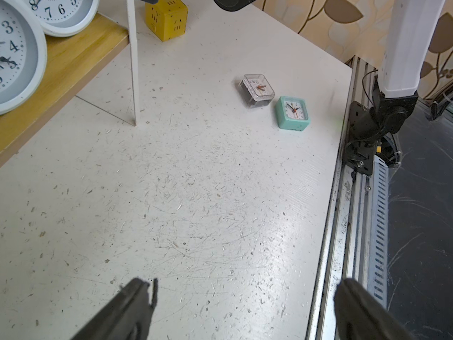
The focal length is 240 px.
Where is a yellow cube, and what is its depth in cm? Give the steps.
Pixel: (167, 18)
Opposite edges: (149, 28), (186, 5)
Span in pixels = √((186 − 149)² + (28 − 5)²) = 44 px
Actual span ≈ 8.7 cm
Distance = focal length × actual span / span in pixels = 240 × 8.7 / 44 = 47.5 cm
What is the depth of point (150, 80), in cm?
43.3
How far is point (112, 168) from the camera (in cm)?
34.2
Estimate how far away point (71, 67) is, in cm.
21.4
